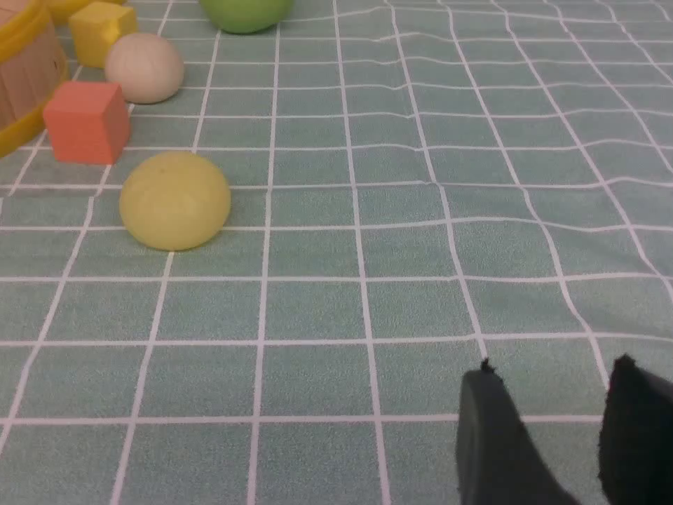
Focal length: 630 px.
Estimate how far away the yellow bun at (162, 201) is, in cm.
31.2
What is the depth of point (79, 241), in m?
0.33
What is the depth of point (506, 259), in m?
0.31
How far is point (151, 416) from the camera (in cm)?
24.9
